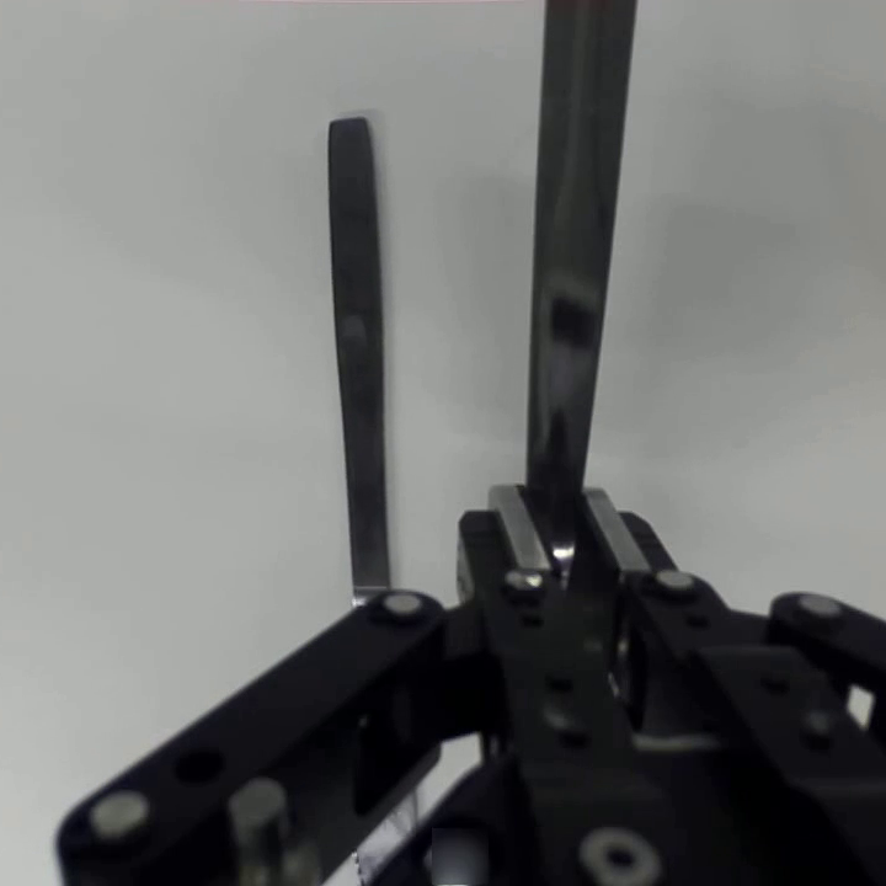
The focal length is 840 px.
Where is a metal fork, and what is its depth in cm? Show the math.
Pixel: (574, 247)
Edges: (532, 283), (607, 287)
Size in pixels = √((607 − 532)² + (287 − 283)²) = 75 px
True size ≈ 1.4 cm
Depth = focal length × true size / size in pixels = 840 × 1.4 / 75 = 15.7 cm
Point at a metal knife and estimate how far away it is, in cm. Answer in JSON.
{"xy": [361, 346], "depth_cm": 20.0}
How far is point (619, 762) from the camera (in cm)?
8.3
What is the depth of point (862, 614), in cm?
11.9
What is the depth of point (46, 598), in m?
0.22
